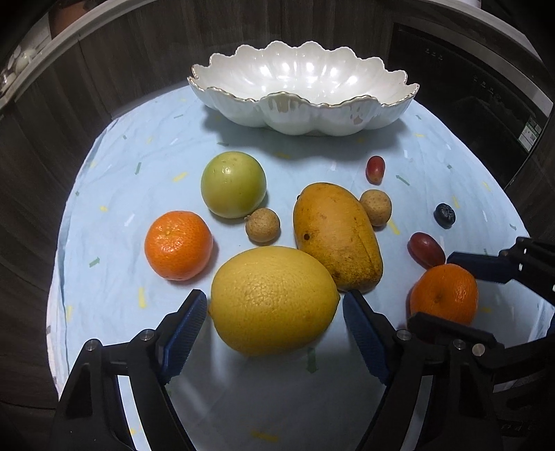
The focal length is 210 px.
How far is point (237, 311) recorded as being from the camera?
76 mm

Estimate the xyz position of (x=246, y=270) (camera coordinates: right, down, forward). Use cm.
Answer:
(-1.1, 1.4, 8.4)

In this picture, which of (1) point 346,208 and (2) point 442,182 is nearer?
(1) point 346,208

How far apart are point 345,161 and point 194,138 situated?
0.17 m

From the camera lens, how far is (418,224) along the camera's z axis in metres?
0.15

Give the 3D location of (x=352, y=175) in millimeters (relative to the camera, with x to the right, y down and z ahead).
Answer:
(71, -54, 177)

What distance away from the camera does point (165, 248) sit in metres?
0.11

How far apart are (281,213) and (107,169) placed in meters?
0.23

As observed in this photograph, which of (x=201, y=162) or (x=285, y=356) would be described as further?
(x=201, y=162)

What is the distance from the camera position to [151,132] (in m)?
0.23

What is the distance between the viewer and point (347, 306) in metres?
0.11

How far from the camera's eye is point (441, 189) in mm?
165

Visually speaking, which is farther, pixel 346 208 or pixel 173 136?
pixel 173 136

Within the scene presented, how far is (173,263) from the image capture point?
0.11m

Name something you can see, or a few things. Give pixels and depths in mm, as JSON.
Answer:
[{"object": "pale blue cloth", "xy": [114, 194], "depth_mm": 174}, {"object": "large yellow citrus", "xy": [274, 298], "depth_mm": 78}, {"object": "white scalloped bowl", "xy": [242, 104], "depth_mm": 149}, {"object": "green round fruit", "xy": [233, 184], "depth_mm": 130}, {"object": "mango", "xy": [334, 236], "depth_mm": 111}]

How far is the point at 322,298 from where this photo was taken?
85 mm

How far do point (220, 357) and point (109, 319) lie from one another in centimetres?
9.2

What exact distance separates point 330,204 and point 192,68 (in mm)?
249
